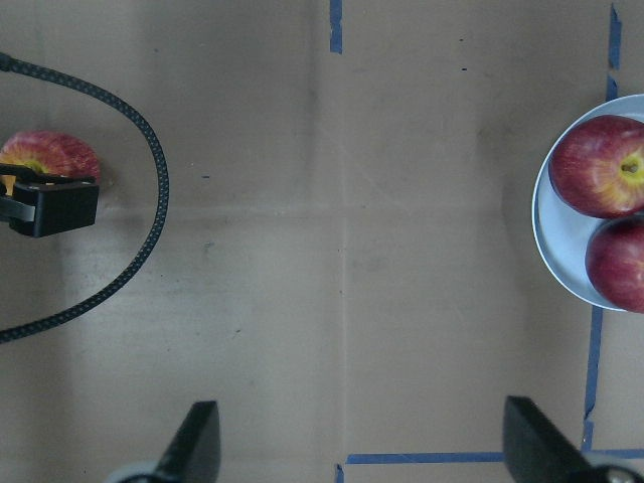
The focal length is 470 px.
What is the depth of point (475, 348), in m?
0.427
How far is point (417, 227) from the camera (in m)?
0.411
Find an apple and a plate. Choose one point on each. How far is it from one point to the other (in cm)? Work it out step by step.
Apple: at (596, 166), depth ≈ 33.7 cm
Plate: at (565, 230), depth ≈ 40.4 cm
Gap across the image ≈ 4.7 cm
Depth gap = 40.4 − 33.7 = 6.7 cm
Straight-line distance = √(gap across the image² + depth gap²) = √(4.7² + 6.7²) = 8.2 cm
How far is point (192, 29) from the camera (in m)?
0.387
